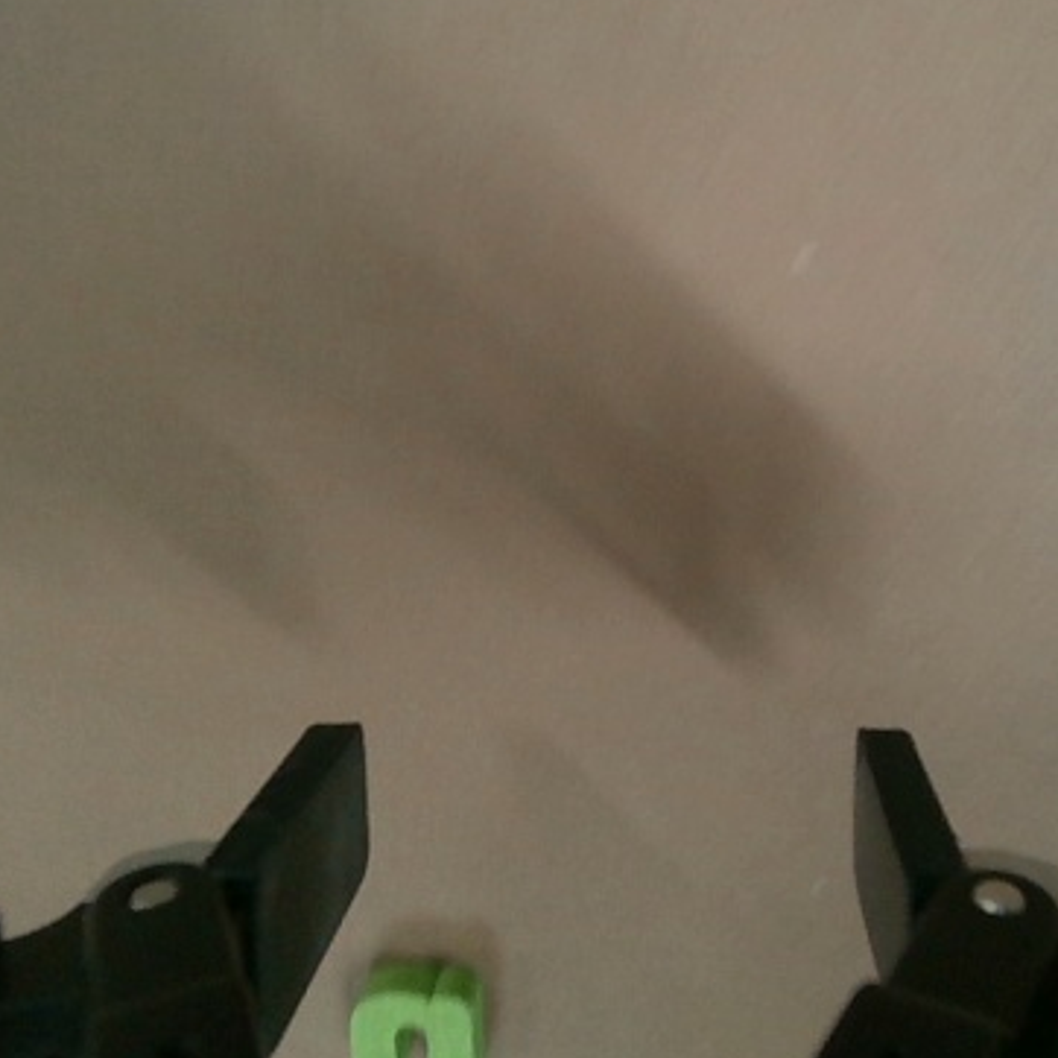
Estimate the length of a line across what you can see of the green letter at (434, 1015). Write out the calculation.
Real span ≈ 2.4 cm
Edge pixels: (352, 1015), (483, 1015)
Span in the image = 483 − 352 = 131 px
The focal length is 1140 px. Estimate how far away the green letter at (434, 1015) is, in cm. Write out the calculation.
Depth = focal length × real span ÷ span in the image = 1140 × 2.4 ÷ 131 = 20.9 cm
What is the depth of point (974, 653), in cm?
18.8
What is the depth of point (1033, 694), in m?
0.19
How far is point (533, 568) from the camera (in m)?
0.19
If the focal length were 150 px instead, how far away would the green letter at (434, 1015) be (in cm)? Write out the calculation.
Depth = focal length × real span ÷ span in the image = 150 × 2.4 ÷ 131 = 2.7 cm
